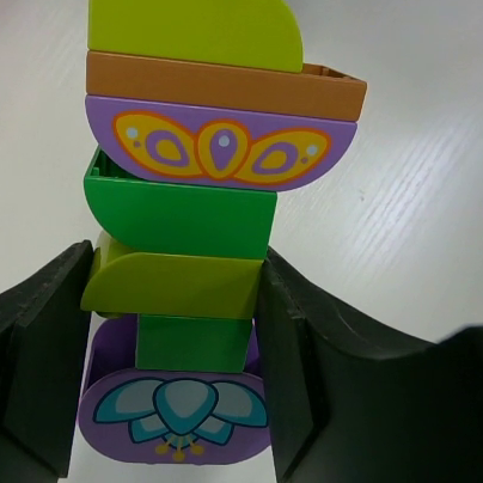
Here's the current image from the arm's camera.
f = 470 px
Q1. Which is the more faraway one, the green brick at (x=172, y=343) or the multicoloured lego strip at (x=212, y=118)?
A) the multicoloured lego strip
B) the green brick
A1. B

